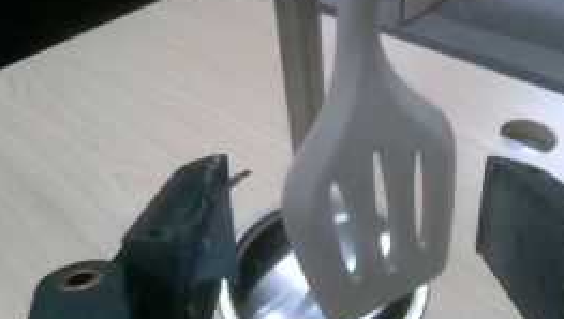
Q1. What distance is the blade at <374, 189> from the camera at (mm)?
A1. 161 mm

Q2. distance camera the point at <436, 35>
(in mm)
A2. 1957 mm

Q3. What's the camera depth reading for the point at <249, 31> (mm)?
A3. 606 mm

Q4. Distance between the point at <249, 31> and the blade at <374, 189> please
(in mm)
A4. 485 mm

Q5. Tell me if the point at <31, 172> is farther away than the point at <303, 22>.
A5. yes

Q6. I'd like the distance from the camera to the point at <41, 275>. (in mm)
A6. 360 mm

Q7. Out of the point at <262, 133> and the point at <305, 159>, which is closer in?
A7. the point at <305, 159>

